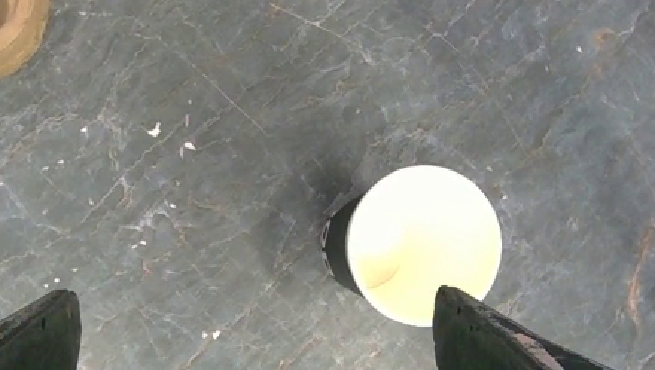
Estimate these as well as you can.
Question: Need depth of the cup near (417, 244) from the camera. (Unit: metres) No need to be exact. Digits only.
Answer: 0.36

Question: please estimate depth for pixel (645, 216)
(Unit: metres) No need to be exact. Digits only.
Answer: 0.53

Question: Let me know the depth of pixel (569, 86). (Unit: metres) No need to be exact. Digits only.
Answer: 0.52

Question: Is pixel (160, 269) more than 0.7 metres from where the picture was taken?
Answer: No.

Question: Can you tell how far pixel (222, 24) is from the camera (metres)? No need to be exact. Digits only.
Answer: 0.45

